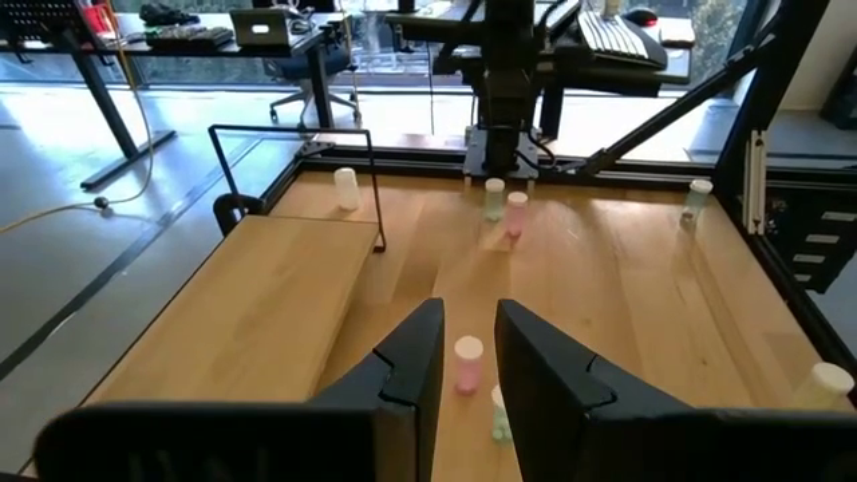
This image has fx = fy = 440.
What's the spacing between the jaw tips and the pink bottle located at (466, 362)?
Approx. 30.4 centimetres

